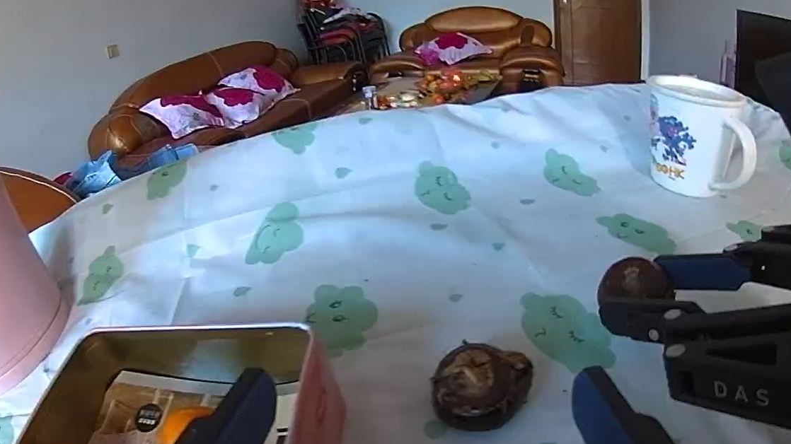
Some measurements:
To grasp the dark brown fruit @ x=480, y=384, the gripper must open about 4 cm.
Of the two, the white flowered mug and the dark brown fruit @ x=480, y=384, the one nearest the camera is the dark brown fruit.
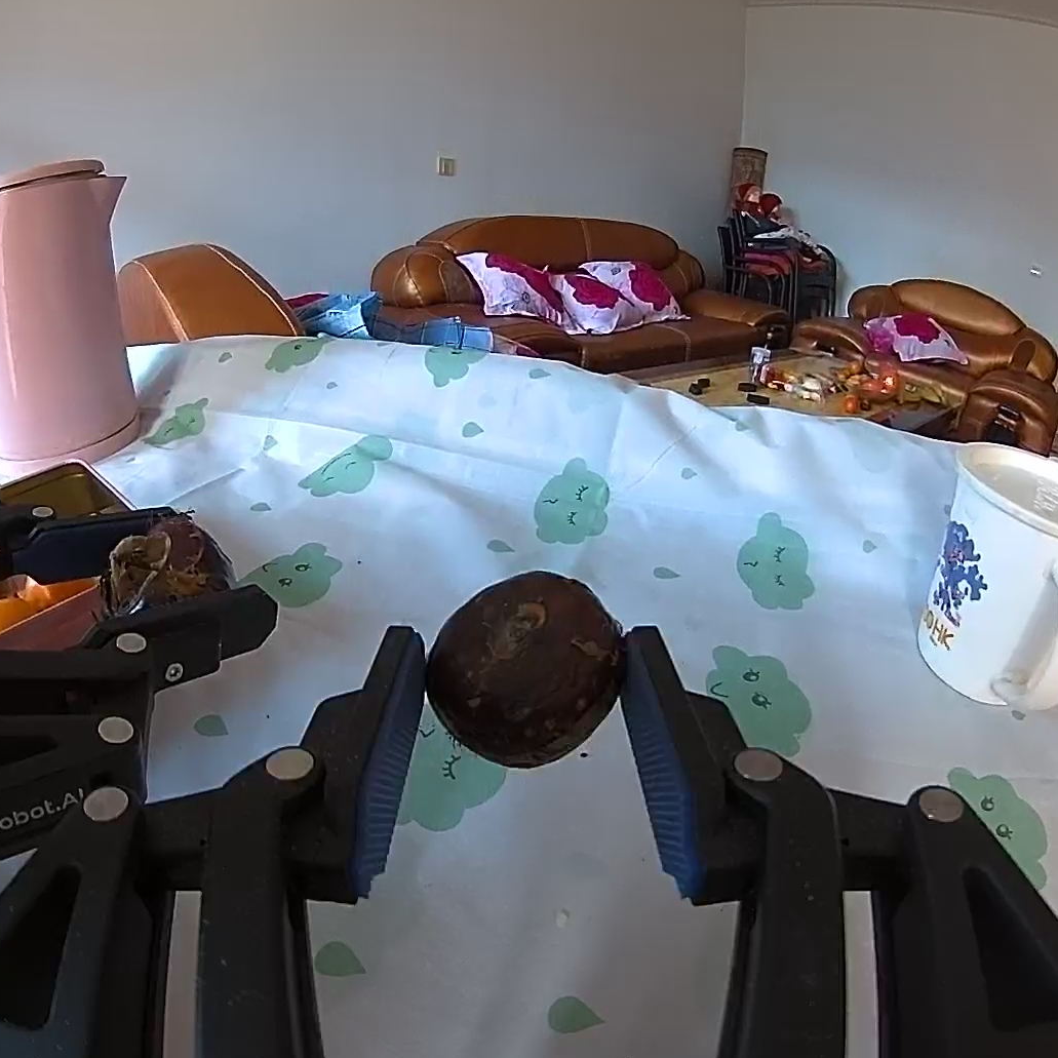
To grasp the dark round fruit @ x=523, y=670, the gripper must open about 4 cm.
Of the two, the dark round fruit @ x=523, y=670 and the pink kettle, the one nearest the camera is the dark round fruit.
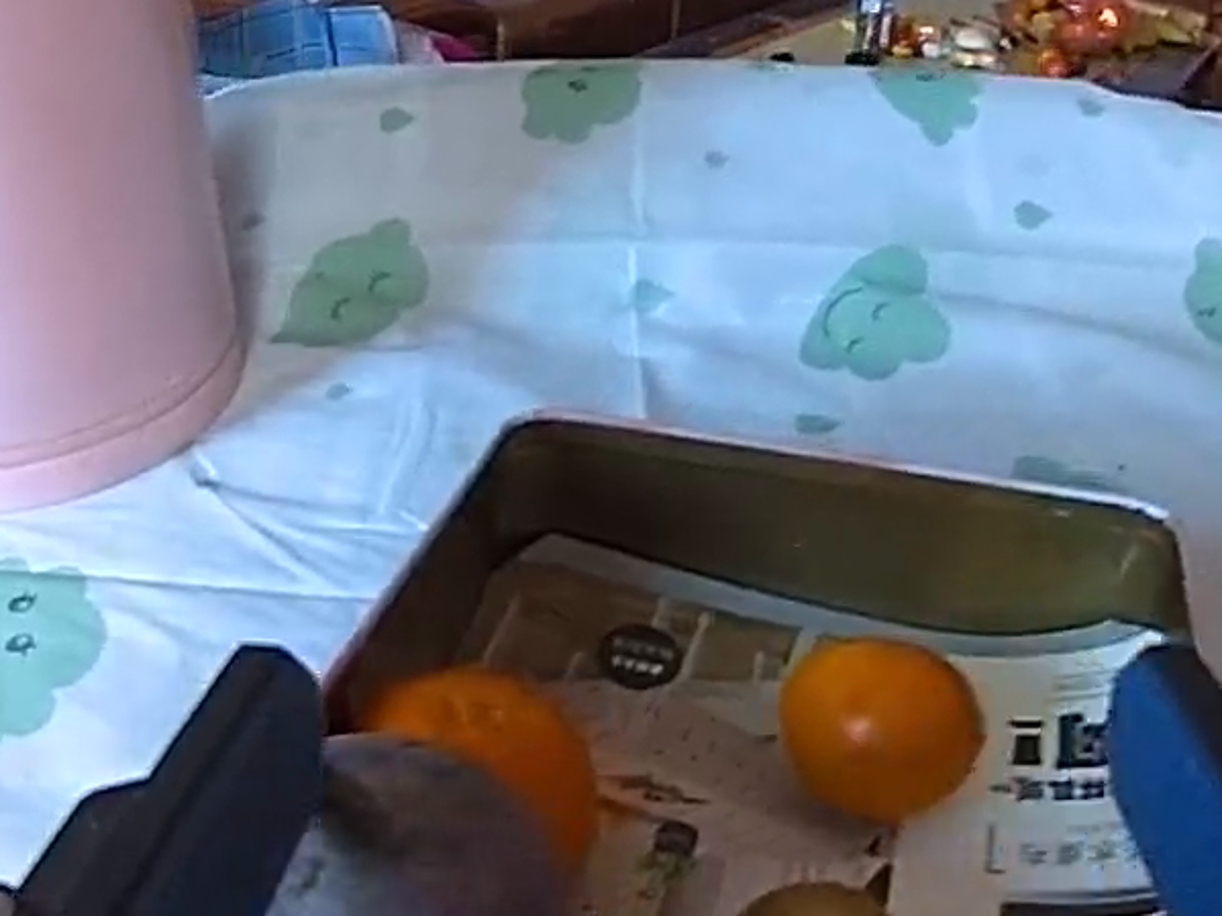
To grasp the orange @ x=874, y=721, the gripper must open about 4 cm.
